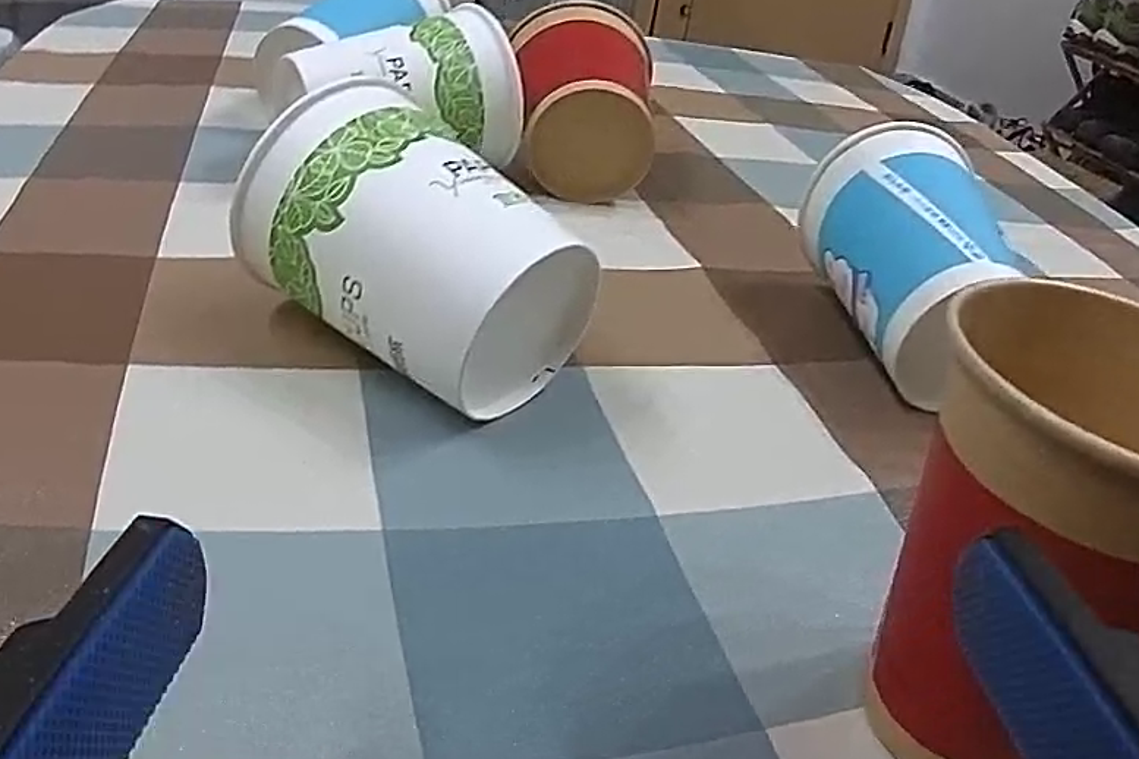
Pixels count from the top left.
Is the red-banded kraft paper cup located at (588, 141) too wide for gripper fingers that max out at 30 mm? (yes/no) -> yes
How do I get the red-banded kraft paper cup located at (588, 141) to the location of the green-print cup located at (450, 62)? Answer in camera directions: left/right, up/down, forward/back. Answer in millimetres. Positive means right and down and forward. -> [-54, -28, -23]
